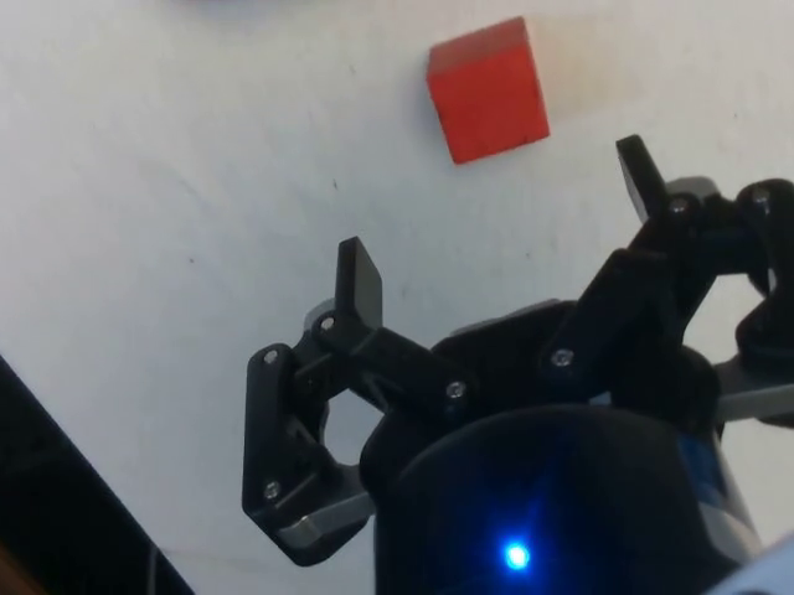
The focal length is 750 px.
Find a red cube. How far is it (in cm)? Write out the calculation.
Pixel: (488, 89)
Endpoints: (469, 33), (506, 150)
Span in the image = √((506 - 469)² + (150 - 33)²) = 123 px
Actual span ≈ 6.4 cm
Depth = focal length · actual span / span in the image = 750 · 6.4 / 123 = 39.0 cm
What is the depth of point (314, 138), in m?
0.432
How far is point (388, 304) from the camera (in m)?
0.493
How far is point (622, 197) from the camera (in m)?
0.436
